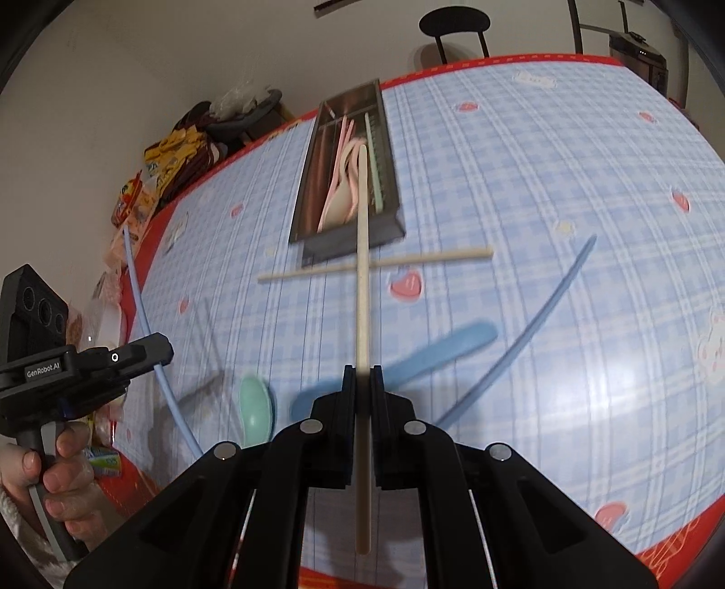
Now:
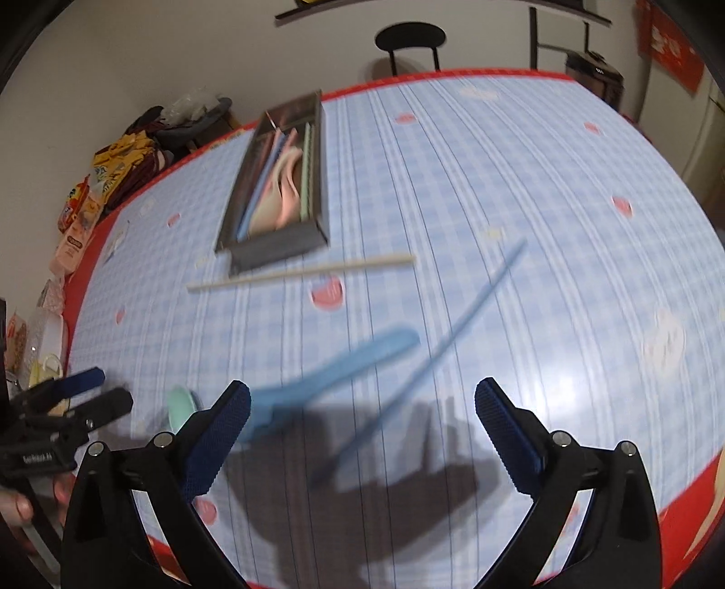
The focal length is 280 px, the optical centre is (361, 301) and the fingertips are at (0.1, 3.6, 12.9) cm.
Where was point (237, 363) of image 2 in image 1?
[313, 353]
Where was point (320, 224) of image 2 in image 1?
[397, 215]
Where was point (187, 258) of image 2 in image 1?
[255, 248]
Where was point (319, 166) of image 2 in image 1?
[389, 155]
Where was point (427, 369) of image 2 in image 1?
[504, 362]
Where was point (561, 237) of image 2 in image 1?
[627, 233]
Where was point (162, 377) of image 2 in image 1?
[231, 366]
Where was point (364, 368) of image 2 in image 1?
[446, 361]
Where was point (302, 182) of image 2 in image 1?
[372, 172]
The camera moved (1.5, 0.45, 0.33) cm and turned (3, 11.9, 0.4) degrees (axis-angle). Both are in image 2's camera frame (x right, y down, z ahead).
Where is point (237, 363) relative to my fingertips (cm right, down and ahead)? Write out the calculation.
Match in image 1: (313, 353)
Lens distortion: too large to triangulate
Depth by eye ≈ 20.1 cm
Right of the camera ≈ -9.7 cm
Down from the camera ≈ 4.9 cm
Offset = (right, down, depth) - fingertips = (-9.7, 4.9, 20.1) - (0.1, 3.6, 12.9) = (-9.8, 1.3, 7.2) cm
Between the fingers? no
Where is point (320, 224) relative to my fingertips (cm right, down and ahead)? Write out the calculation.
Match in image 1: (397, 215)
Lens distortion: too large to triangulate
Depth by eye ≈ 20.6 cm
Right of the camera ≈ -3.1 cm
Down from the camera ≈ -5.9 cm
Offset = (right, down, depth) - fingertips = (-3.1, -5.9, 20.6) - (0.1, 3.6, 12.9) = (-3.2, -9.5, 7.7) cm
Between the fingers? no
